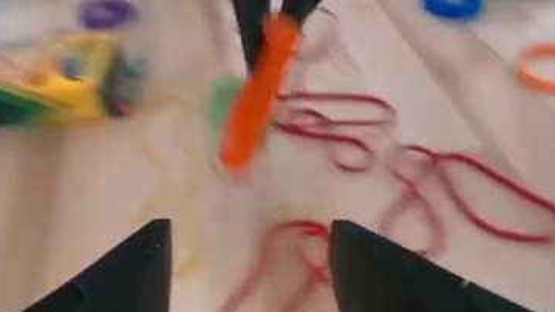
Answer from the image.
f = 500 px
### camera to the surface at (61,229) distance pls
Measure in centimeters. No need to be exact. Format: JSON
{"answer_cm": 26}

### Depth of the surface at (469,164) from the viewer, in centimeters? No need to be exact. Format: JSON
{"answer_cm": 29}

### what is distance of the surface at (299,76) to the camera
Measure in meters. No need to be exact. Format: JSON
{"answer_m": 0.36}

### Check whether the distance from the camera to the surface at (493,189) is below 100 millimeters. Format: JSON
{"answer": false}

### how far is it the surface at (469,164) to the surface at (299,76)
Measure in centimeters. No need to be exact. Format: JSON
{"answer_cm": 13}

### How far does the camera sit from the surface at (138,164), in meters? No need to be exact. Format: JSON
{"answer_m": 0.30}

